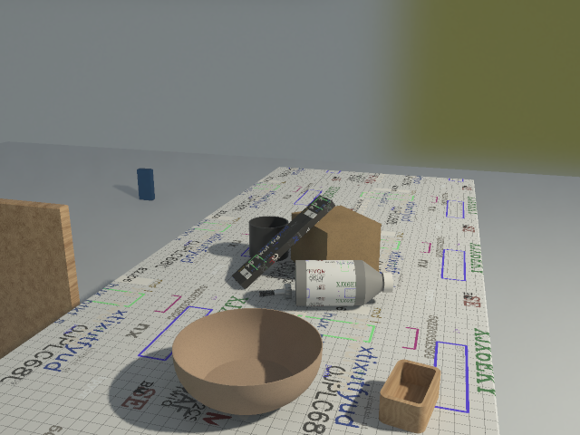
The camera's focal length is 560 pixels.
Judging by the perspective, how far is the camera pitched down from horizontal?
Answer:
~17°.
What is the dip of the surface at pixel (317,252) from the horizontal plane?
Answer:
~90°.
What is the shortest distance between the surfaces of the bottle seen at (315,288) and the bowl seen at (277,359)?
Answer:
~4 inches.
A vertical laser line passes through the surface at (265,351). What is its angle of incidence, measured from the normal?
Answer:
~41°.
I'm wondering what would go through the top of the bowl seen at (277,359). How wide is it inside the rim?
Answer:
~6 inches.
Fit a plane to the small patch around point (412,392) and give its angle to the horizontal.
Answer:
~0°.
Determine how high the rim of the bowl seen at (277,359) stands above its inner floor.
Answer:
~2 inches.
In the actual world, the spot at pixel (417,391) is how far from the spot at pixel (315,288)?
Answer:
~9 inches.
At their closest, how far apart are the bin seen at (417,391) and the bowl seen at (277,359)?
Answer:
~3 inches.
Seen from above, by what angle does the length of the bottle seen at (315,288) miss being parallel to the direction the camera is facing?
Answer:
~89°.
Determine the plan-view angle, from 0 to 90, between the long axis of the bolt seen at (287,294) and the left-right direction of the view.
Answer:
~13°.
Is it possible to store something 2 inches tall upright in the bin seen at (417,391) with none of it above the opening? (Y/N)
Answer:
N.
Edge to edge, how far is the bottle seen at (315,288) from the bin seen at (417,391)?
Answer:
~7 inches.
